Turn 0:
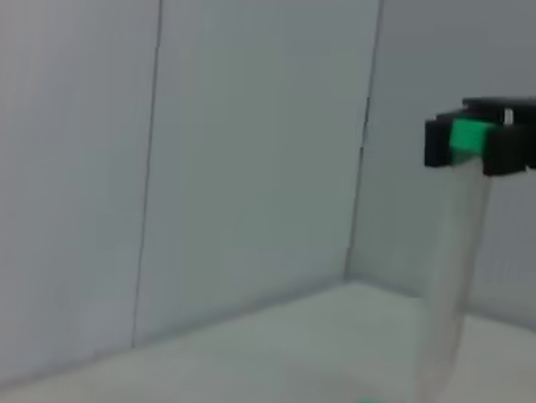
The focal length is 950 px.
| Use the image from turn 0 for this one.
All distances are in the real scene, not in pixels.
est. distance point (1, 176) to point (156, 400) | 204 millimetres |
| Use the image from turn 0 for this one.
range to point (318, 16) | 948 millimetres |
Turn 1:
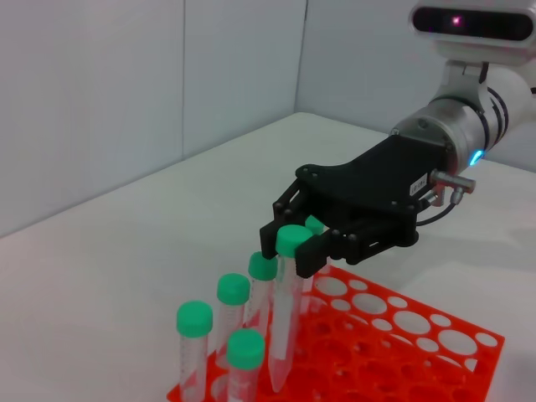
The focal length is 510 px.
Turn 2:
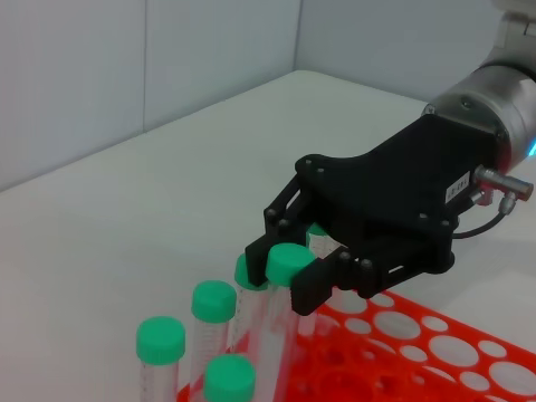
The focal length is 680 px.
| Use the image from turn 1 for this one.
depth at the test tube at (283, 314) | 328 millimetres |
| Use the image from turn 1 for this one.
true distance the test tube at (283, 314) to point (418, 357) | 125 millimetres |
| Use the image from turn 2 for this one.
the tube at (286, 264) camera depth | 305 millimetres |
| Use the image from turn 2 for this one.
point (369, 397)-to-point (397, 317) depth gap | 132 millimetres |
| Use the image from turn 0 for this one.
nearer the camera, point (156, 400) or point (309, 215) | Point (156, 400) |
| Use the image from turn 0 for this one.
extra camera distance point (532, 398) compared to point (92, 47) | 121 millimetres |
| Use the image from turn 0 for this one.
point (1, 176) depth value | 654 millimetres |
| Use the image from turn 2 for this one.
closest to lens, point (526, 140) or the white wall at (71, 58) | Point (526, 140) |
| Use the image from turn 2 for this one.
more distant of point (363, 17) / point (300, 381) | Point (363, 17) |
